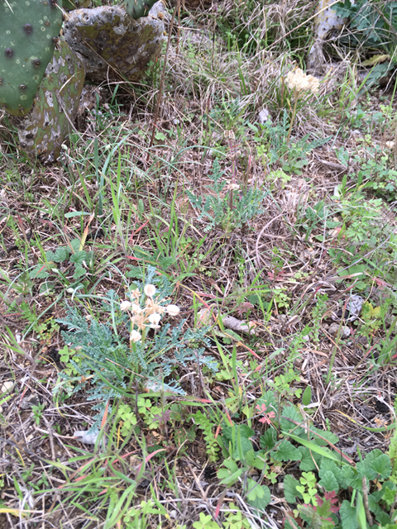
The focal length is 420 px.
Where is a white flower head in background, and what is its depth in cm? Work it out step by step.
Pixel: (302, 81)
Endpoints: (287, 77), (318, 86)
Apparent span = sqrt((318 - 287)^2 + (86 - 77)^2) = 32 px
Actual span: about 7.6 cm
Depth = focal length * actual span / apparent span = 420 * 7.6 / 32 = 99.8 cm
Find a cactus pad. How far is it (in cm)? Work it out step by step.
Pixel: (53, 106)
Endpoints: (37, 155), (72, 50)
Apparent span = sqrt((72 - 37)^2 + (155 - 50)^2) = 111 px
Actual span: about 24.6 cm
Depth = focal length * actual span / apparent span = 420 * 24.6 / 111 = 93.1 cm
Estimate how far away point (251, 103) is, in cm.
117.2
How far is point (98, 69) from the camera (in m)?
1.058
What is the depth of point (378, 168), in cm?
104.6
